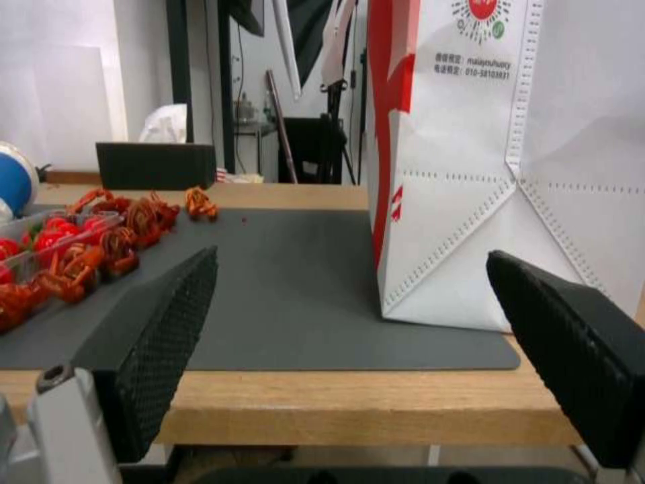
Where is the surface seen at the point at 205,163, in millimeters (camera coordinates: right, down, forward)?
(-278, -135, 758)

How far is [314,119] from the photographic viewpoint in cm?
273.6

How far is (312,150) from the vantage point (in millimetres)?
2791

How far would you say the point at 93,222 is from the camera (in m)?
0.40

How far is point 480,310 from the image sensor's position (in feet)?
0.89

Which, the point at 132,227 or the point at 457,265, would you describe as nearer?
the point at 457,265

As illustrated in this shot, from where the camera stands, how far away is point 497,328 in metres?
0.27

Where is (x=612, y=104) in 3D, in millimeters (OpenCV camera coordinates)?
(204, -73, 231)

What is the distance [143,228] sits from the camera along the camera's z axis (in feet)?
1.45

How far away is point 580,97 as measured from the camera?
23.5 centimetres

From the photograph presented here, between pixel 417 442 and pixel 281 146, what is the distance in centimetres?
267.2

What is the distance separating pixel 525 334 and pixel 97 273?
394mm

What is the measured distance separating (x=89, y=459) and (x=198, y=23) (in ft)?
4.04

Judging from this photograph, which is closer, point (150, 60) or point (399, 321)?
point (399, 321)

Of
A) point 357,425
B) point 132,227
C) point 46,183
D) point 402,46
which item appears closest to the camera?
point 357,425

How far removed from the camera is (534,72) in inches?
9.30

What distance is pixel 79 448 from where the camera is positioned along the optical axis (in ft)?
0.20

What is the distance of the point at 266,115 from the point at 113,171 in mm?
2021

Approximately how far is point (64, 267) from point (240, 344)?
0.641 ft

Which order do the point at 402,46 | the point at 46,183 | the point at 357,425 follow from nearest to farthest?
the point at 357,425 < the point at 402,46 < the point at 46,183

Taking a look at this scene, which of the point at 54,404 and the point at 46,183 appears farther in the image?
the point at 46,183

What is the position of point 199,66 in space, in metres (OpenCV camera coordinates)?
(-0.424, -0.441, 1.097)

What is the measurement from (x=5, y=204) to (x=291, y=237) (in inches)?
16.20
